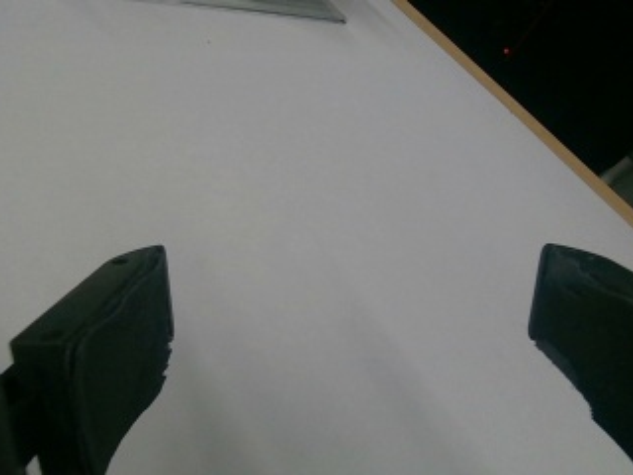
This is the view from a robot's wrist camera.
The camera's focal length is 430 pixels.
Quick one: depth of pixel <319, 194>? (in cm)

22.9 cm.

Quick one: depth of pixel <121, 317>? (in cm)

6.9 cm.

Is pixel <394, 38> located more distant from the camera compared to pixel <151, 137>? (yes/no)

Yes.

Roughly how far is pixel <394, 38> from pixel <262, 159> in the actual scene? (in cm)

26.1 cm.

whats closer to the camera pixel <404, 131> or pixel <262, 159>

Pixel <262, 159>.

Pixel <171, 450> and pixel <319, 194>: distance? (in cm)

14.0 cm.

